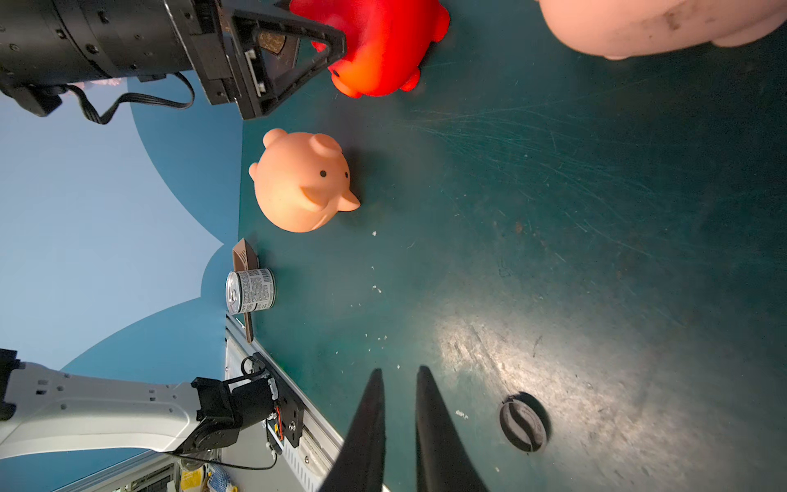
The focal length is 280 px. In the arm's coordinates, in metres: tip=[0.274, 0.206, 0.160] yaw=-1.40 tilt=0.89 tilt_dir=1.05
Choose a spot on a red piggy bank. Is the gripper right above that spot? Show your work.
Red piggy bank: at (389, 29)
Spot straight below the gripper: (536, 318)
Error right in the picture ≈ -0.087 m
Error up in the picture ≈ 0.215 m
Picture right, in the arm's axes = (cos(yaw), sin(yaw)) = (cos(-1.40), sin(-1.40)) = (0.170, -0.985)
Picture up, in the arm's axes = (-sin(yaw), cos(yaw)) = (0.985, 0.170)
Move = error right × picture right + error up × picture up = -0.087 × (0.170, -0.985) + 0.215 × (0.985, 0.170) = (0.197, 0.122) m
New position = tip + move = (0.274, 0.206) + (0.197, 0.122) = (0.471, 0.328) m
Length of the move = √(0.197² + 0.122²) = 0.232 m
Lined up (within 0.02 m)? 0.232 ≥ 0.02, so no
